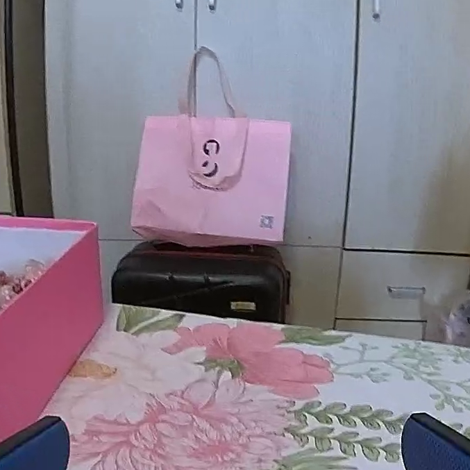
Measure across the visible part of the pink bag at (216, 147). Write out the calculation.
True span ≈ 31.0 cm
Endpoints: (142, 141), (289, 154)
Span in the image = √((289 − 142)² + (154 − 141)²) = 148 px
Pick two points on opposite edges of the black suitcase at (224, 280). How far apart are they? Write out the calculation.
True span ≈ 35.6 cm
Endpoints: (116, 271), (289, 286)
Span in the image = √((289 − 116)² + (286 − 271)²) = 174 px
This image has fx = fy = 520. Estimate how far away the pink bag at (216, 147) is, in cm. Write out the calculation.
Distance = focal length × true span ÷ span in the image = 520 × 31.0 ÷ 148 = 108.9 cm
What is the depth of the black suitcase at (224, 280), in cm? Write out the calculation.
Distance = focal length × true span ÷ span in the image = 520 × 35.6 ÷ 174 = 106.4 cm
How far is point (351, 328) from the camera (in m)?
1.31
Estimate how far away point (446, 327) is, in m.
1.20
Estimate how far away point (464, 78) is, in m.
1.02
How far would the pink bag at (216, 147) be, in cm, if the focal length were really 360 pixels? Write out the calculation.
Distance = focal length × true span ÷ span in the image = 360 × 31.0 ÷ 148 = 75.4 cm
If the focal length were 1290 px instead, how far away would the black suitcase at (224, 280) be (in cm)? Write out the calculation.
Distance = focal length × true span ÷ span in the image = 1290 × 35.6 ÷ 174 = 263.9 cm
